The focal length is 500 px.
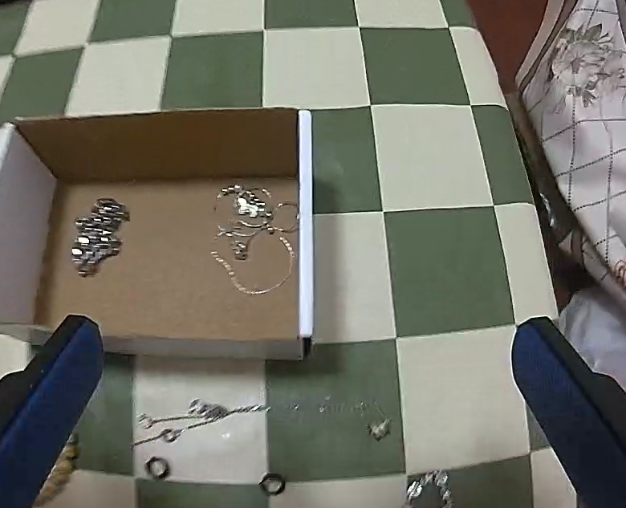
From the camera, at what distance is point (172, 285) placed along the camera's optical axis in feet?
0.956

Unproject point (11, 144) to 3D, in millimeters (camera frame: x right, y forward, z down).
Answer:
(-179, 248, -59)

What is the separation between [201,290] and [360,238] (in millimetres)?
102

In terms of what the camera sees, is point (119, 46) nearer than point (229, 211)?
No

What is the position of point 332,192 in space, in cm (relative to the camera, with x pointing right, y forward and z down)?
(1.3, 31.4, -3.9)

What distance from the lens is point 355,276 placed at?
29.6cm

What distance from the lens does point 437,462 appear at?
259mm

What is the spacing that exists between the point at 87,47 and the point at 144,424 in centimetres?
29.7

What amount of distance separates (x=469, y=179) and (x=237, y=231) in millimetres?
156

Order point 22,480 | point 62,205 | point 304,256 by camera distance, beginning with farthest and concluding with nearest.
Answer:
point 62,205 → point 304,256 → point 22,480

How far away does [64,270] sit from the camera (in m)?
0.290

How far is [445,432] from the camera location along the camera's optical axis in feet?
0.871

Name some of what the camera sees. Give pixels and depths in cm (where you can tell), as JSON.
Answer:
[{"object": "thin silver necklace", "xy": [256, 226]}, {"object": "open cardboard box", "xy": [302, 213], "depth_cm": 23.0}, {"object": "bunched silver chain", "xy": [99, 245]}]

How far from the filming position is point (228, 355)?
0.268m

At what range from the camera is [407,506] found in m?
0.251

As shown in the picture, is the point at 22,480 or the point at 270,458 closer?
the point at 22,480

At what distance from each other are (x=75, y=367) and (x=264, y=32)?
331 millimetres

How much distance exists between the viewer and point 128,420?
0.264 meters
